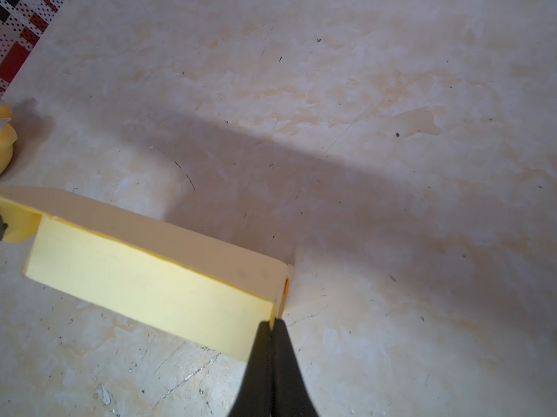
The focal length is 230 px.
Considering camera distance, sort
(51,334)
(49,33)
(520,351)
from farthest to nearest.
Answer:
(49,33) > (51,334) > (520,351)

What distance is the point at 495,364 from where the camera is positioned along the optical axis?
0.594ft

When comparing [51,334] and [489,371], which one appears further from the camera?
[51,334]

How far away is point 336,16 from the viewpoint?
278mm

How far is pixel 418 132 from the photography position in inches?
9.06

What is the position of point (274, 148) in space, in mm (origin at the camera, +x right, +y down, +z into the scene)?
(-4, -60, 251)

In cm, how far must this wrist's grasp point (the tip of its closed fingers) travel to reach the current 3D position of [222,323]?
3.2

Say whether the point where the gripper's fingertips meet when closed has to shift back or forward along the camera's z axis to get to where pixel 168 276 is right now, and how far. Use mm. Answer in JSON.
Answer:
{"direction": "forward", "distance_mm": 23}

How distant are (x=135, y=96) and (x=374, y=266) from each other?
34.9cm

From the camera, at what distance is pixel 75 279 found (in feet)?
0.411

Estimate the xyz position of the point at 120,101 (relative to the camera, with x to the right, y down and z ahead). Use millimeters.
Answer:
(-217, -138, 308)

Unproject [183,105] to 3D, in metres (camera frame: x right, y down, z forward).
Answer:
(-0.120, -0.122, 0.287)

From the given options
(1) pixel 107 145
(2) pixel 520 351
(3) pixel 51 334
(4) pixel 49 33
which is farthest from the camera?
(4) pixel 49 33

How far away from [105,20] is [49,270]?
415 millimetres

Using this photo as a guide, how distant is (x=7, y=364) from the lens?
24.6cm

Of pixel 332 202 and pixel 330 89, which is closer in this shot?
pixel 332 202

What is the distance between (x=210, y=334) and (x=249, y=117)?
0.216m

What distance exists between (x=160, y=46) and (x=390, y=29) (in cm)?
29.7

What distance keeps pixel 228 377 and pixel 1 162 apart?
0.388 metres

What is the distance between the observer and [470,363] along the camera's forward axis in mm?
183

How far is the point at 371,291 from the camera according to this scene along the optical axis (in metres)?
0.205

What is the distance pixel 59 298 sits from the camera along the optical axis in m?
0.254

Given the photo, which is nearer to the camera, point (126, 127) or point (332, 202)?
point (332, 202)

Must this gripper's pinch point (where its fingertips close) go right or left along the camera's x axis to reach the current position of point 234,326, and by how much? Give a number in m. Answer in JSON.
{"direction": "left", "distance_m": 0.018}

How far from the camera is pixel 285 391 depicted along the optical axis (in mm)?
63

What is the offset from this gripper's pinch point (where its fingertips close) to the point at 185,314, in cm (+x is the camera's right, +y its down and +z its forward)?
(-4.4, 0.2, 2.4)

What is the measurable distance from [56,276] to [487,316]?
0.295 metres
